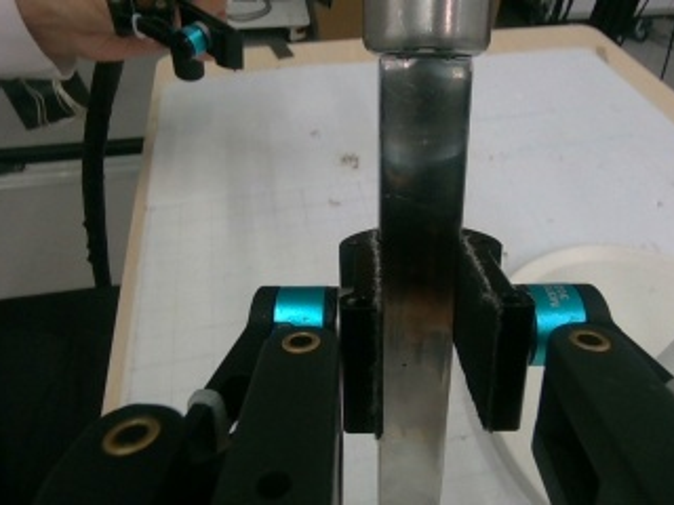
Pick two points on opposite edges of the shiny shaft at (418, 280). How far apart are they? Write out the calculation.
Physical size: about 1.3 cm
Opposite edges: (382, 280), (453, 280)
Size in the image = 453 - 382 = 71 px
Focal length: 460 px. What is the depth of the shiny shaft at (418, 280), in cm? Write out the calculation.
Distance = focal length * physical size / size in the image = 460 * 1.3 / 71 = 8.4 cm
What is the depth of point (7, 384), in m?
0.360
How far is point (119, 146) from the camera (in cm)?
135.6
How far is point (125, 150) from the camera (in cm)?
135.9
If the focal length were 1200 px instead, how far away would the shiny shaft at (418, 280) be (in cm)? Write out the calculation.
Distance = focal length * physical size / size in the image = 1200 * 1.3 / 71 = 22.0 cm
